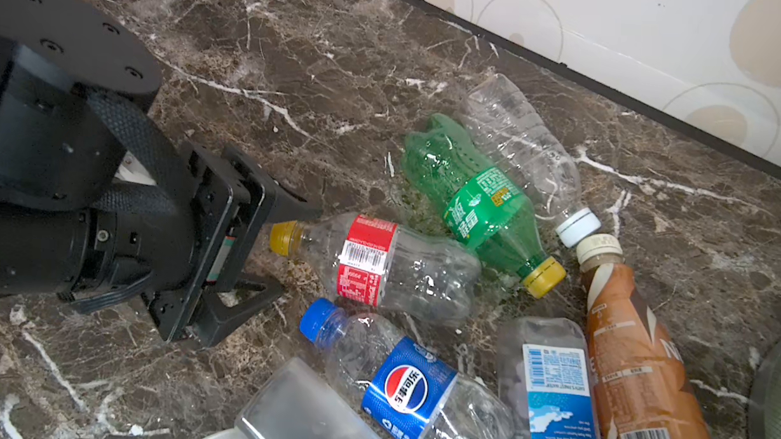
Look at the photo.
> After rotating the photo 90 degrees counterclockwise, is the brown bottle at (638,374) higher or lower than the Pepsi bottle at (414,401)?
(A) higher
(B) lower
A
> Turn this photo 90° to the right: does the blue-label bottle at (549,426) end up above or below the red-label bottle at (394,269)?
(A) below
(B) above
A
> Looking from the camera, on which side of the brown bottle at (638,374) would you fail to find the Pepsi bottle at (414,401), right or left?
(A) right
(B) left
A
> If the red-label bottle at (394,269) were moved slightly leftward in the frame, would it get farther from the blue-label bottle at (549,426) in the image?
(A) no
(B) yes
B
